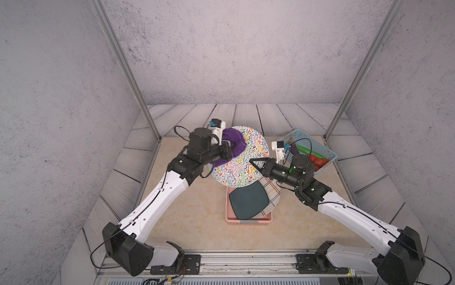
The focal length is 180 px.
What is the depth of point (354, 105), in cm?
100.4
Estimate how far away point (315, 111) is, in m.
1.126
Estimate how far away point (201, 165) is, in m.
0.536
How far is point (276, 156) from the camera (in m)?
0.652
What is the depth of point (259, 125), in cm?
119.7
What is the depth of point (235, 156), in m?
0.706
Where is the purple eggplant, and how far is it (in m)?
(293, 149), 1.142 m
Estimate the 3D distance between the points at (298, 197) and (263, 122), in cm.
70.5
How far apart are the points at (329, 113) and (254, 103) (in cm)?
49.1
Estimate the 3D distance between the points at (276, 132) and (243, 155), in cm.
61.4
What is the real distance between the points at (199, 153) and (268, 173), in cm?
24.5
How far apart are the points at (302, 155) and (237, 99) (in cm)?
61.1
